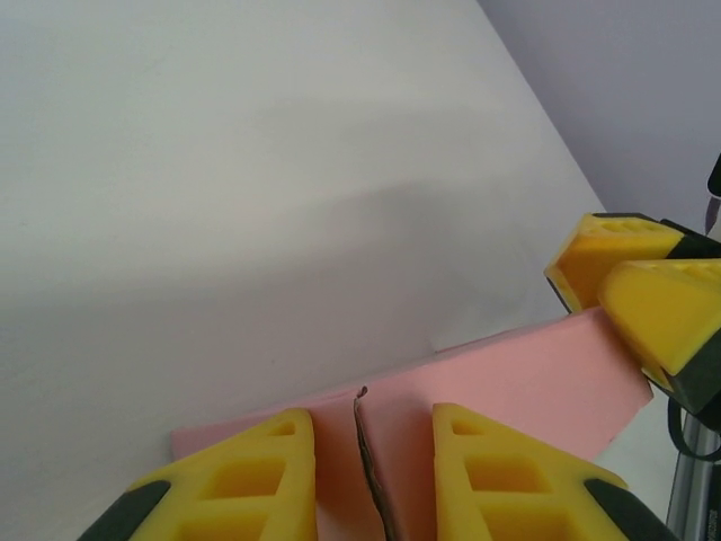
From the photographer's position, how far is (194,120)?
0.684ft

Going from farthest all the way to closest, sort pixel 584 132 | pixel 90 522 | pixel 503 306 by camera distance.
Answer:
pixel 584 132
pixel 503 306
pixel 90 522

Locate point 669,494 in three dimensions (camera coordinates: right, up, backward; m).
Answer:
(0.262, -0.187, -0.367)

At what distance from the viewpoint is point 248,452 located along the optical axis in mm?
73

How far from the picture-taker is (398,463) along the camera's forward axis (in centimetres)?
7.8

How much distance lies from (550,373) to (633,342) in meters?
0.045

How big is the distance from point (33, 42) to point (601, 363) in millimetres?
242

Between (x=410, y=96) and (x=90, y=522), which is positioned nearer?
(x=90, y=522)

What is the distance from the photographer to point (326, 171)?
25.2cm

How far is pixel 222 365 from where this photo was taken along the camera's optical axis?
0.170 metres

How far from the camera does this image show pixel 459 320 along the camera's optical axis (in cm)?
27.6

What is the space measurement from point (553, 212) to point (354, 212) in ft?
0.923

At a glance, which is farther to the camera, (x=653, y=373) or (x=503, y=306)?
(x=503, y=306)

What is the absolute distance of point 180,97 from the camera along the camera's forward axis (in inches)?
8.20

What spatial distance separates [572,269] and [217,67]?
20.0 centimetres

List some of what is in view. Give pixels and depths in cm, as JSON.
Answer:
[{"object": "box", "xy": [507, 378], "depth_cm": 10.9}]

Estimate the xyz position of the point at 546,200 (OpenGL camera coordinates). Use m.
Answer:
(0.194, 0.072, -0.450)

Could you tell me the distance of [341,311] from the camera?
219mm
